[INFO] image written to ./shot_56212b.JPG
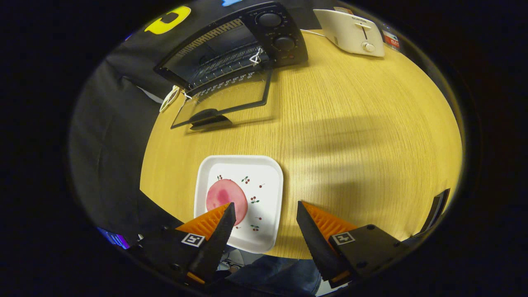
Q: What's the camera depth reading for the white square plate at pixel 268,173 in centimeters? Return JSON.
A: {"value_cm": 17.3}
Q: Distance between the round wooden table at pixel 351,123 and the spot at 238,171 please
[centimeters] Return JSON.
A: {"value_cm": 17.2}
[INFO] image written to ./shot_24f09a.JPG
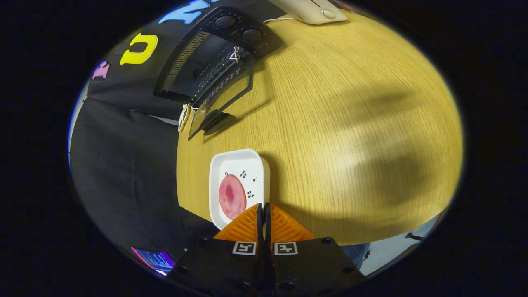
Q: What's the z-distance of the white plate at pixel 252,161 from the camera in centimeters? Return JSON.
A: {"value_cm": 18.4}
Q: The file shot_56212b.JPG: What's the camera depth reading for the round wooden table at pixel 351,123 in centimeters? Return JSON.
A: {"value_cm": 14.6}
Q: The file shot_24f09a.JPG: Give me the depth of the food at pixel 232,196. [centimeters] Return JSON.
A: {"value_cm": 19.5}
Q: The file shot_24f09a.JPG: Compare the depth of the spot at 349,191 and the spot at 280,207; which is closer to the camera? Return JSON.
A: {"value": "spot at 349,191"}
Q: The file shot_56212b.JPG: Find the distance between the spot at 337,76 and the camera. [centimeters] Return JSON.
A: {"value_cm": 17.3}
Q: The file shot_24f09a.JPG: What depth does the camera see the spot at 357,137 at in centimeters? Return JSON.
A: {"value_cm": 10.8}
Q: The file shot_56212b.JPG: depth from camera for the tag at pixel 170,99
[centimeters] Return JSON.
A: {"value_cm": 45.2}
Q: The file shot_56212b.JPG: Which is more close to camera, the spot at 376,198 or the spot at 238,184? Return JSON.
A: {"value": "spot at 376,198"}
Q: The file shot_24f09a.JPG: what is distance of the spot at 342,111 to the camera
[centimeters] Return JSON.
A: {"value_cm": 11.9}
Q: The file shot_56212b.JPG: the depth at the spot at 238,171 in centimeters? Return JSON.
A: {"value_cm": 19.2}
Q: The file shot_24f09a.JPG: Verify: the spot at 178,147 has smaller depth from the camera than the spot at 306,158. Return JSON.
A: {"value": false}
